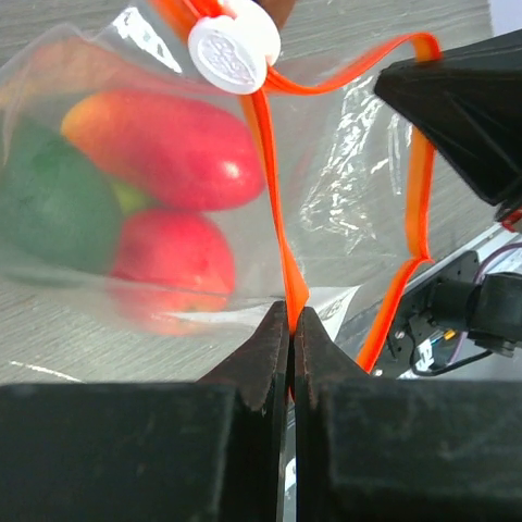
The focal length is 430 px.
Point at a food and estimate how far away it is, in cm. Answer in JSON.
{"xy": [181, 149], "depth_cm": 34.8}
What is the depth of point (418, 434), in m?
0.032
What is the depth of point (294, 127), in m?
0.427
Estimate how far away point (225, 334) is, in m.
0.404
